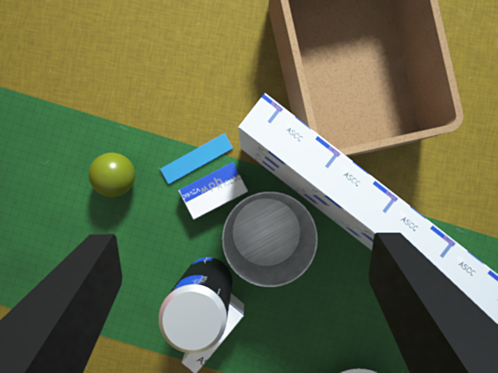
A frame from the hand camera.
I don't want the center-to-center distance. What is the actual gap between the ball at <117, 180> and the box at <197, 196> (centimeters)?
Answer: 5
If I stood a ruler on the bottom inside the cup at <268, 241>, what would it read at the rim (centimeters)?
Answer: 6
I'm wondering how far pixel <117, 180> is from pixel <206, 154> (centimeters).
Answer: 10
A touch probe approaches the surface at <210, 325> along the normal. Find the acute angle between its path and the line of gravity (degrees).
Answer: 0
